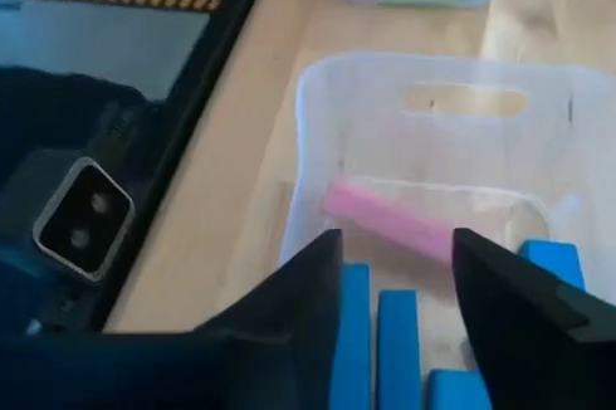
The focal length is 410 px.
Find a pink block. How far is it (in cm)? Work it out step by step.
Pixel: (391, 219)
Opposite edges: (384, 236), (398, 204)
Apparent size = √((398 - 384)² + (236 - 204)²) = 35 px
Physical size ≈ 1.9 cm
Distance from the camera = focal length · physical size / apparent size = 410 · 1.9 / 35 = 22.3 cm
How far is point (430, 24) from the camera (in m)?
0.31
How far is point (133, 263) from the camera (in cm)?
20.6
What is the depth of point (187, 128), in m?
0.25
